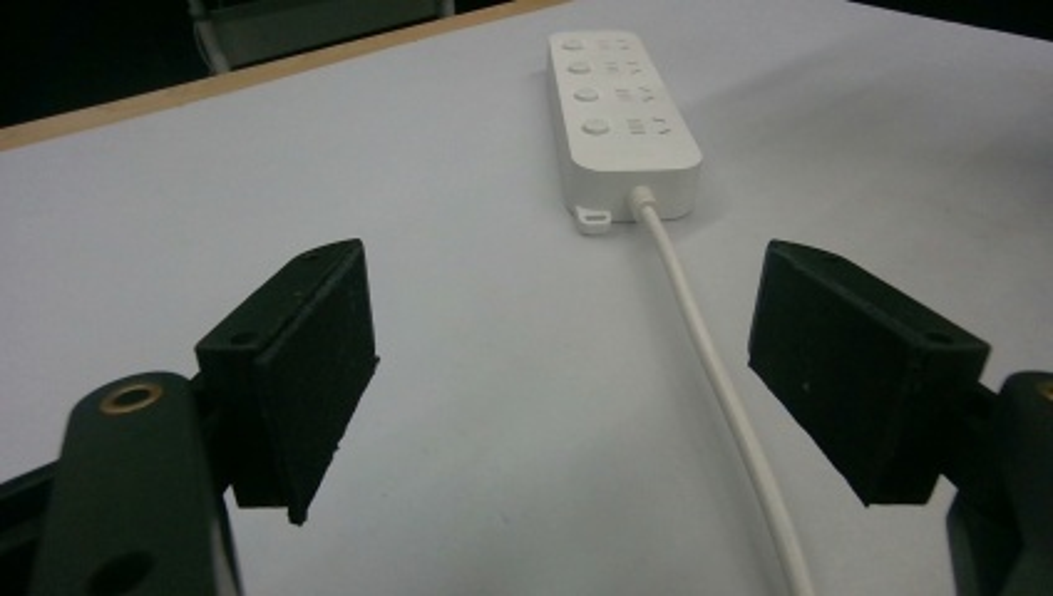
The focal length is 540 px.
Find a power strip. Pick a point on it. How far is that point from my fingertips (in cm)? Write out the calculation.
Where the fingertips would meet: pixel (574, 307), depth: about 11.2 cm
Power strip: pixel (627, 142), depth: about 28.8 cm
Forward = object depth - fingertip depth = 28.8 - 11.2 = 17.6 cm
Right of the fingertips: about 4.4 cm
Down from the fingertips: about -8.5 cm
Straight-line distance = sqrt(forward^2 + right^2 + down^2) = sqrt(17.6^2 + 4.4^2 + (-8.5)^2) = 20.0 cm
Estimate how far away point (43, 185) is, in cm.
33.3
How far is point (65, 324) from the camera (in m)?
0.244
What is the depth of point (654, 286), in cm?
25.4
